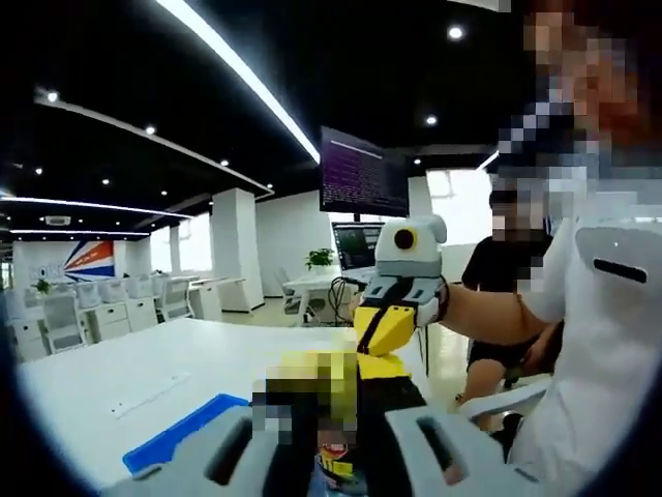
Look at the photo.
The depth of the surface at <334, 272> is 290.9 cm.
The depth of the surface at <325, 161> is 80.5 cm.
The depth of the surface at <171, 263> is 491.6 cm.
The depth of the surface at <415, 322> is 18.2 cm.
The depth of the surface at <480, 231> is 408.0 cm.
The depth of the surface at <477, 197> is 409.1 cm.
